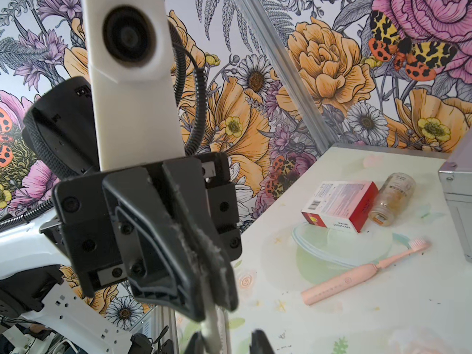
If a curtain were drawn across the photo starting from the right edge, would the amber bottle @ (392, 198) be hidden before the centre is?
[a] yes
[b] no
[a]
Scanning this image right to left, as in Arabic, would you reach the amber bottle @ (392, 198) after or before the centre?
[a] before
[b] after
[a]
